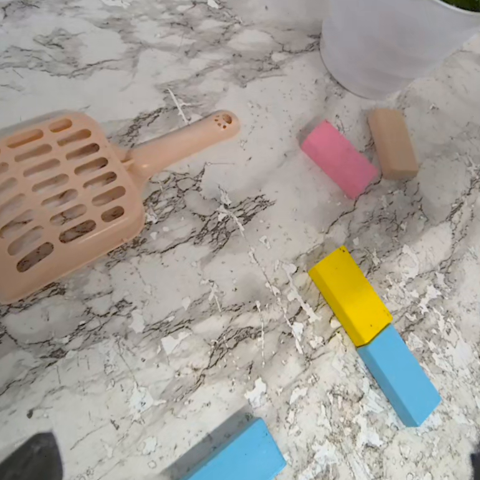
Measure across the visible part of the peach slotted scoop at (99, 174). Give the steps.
True size ≈ 8.6 cm
Edges: (66, 112), (133, 237)
Size in pixels = sqrt((133 - 66)^2 + (237 - 112)^2) = 142 px
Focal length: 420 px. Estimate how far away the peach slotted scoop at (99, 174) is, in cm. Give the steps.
Depth = focal length * true size / size in pixels = 420 * 8.6 / 142 = 25.4 cm
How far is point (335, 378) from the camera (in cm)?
28.2
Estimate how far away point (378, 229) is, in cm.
34.1
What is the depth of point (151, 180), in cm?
29.5
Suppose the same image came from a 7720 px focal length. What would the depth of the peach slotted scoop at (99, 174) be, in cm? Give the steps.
Depth = focal length * true size / size in pixels = 7720 * 8.6 / 142 = 467.5 cm
